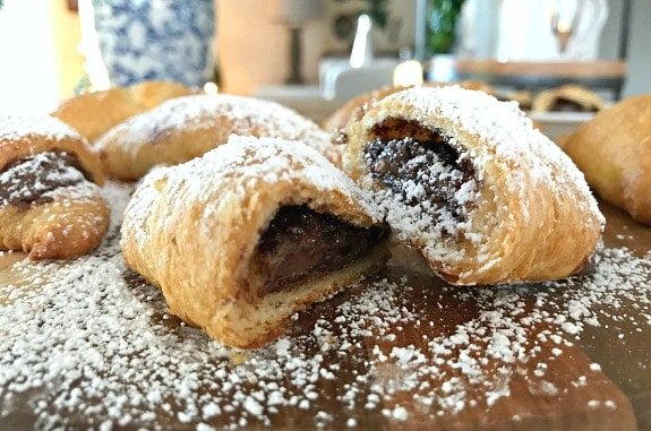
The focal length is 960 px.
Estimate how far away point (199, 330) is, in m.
0.254
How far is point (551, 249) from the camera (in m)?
0.276
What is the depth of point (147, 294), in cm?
27.4
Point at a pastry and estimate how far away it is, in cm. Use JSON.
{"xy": [250, 235], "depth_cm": 24.5}
